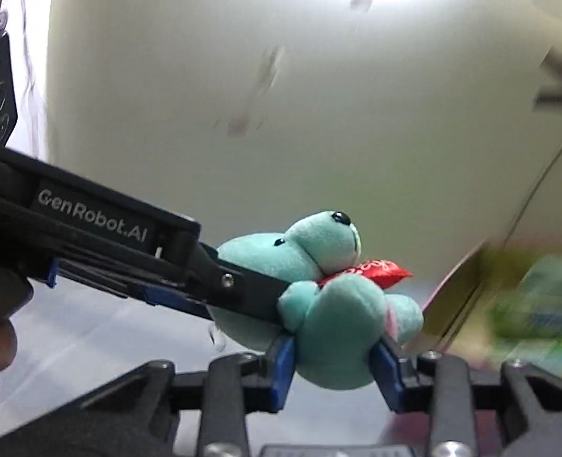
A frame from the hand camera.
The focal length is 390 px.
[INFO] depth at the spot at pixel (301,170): 22 inches.
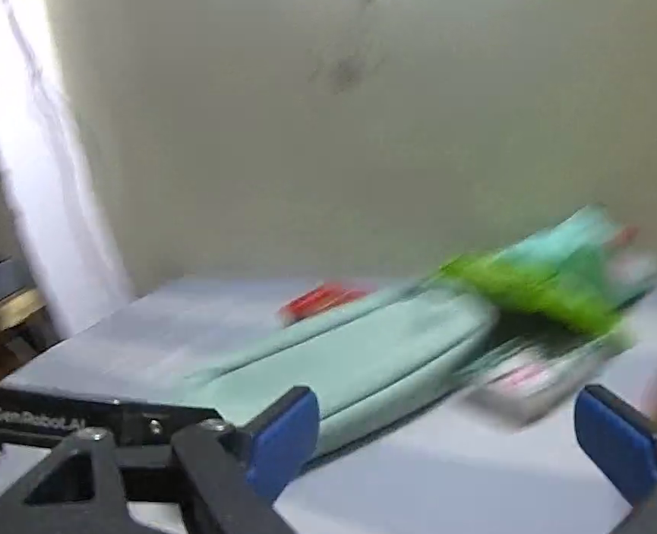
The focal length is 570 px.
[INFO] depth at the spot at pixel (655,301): 14 inches.
